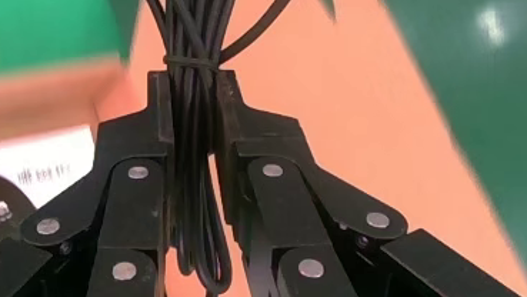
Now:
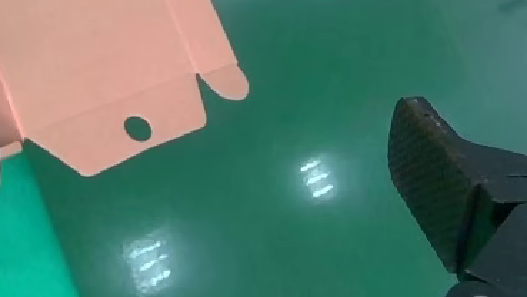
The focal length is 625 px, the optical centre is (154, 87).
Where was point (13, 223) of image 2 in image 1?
out of view
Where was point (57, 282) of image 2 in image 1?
out of view
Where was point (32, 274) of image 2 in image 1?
out of view
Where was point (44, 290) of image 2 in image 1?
out of view
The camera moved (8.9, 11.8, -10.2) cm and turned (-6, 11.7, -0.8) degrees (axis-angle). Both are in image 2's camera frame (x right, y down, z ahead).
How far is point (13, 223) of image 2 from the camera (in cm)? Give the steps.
Match in image 1: out of view, so can't triangulate
Estimated depth ≈ 45.9 cm
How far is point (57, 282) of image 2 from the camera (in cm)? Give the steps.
Match in image 1: out of view, so can't triangulate
Estimated depth ≈ 46.5 cm
